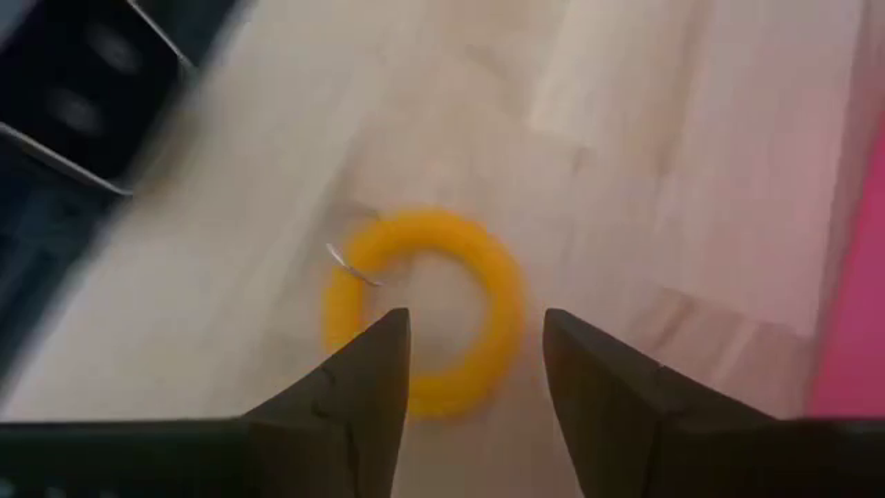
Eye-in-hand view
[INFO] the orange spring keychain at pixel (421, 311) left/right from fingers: Left: 15 millimetres
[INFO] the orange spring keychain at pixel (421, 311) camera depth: 119 millimetres
